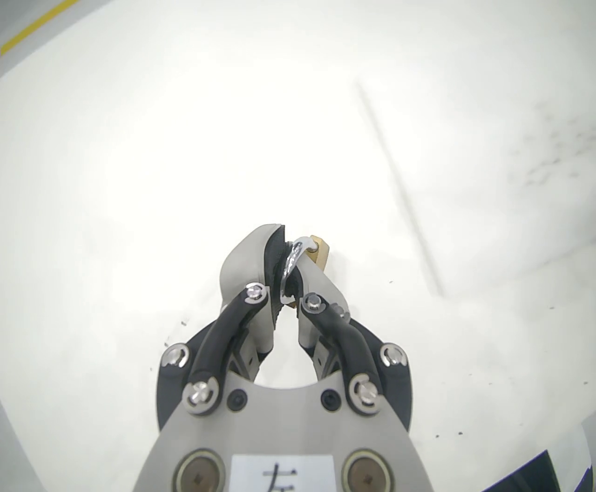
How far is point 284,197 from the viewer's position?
0.604 ft

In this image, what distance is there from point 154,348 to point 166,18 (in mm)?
307

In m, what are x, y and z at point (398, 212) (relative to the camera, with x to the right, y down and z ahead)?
(0.089, -0.028, 0.180)

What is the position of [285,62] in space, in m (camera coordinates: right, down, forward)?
(-0.004, -0.161, 0.189)

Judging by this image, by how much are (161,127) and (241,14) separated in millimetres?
131

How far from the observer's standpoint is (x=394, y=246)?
7.07 inches

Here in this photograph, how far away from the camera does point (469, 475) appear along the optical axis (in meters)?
0.172

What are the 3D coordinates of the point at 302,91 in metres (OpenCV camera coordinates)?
(0.011, -0.133, 0.187)

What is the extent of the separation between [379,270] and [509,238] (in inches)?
4.49

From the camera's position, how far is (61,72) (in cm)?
19.6

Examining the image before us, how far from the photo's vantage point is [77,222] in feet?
0.624

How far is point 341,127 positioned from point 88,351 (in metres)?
0.296

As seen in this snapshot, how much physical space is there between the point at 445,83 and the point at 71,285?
1.235 ft

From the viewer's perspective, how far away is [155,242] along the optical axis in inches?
7.36

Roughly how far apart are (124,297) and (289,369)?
0.505 feet

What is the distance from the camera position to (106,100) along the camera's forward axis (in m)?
0.193

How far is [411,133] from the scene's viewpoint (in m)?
0.182

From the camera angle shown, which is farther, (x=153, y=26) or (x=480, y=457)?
(x=153, y=26)

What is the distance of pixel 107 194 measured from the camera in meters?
0.190
